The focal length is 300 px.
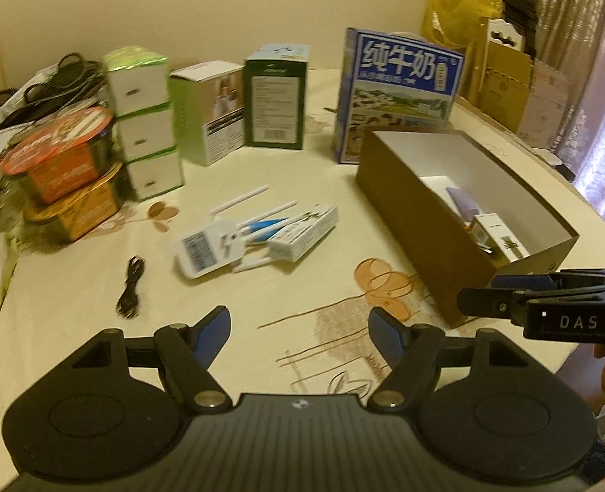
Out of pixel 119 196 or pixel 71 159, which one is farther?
pixel 119 196

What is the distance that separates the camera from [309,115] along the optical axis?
2.651 ft

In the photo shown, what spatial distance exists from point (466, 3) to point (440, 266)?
1.345m

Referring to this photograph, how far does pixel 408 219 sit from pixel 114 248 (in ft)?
1.476

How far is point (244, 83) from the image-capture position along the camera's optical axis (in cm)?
55.0

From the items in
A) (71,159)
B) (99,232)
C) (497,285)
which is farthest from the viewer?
(99,232)

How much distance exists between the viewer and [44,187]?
0.327 meters

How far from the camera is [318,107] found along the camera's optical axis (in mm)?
855

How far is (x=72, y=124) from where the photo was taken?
352 millimetres

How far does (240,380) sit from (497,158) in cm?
56.8

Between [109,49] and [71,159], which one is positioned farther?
[109,49]

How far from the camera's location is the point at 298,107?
585mm

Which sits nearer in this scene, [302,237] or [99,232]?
[302,237]

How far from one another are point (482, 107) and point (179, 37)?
132.5 centimetres

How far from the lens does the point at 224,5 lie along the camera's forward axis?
34.66 inches

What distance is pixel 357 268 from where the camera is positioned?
42.0cm

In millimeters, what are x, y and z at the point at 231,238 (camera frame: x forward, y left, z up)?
(381, 91, 9)

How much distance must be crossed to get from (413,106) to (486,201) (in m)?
0.242

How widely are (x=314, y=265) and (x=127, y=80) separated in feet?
1.286

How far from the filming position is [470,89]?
112.1 centimetres

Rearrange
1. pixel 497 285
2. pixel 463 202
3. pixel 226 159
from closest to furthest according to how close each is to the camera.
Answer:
pixel 497 285, pixel 463 202, pixel 226 159

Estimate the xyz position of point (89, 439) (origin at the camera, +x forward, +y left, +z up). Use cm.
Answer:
(4.0, 4.2, -3.9)

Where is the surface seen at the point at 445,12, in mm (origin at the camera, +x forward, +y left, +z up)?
(990, -676, 1081)
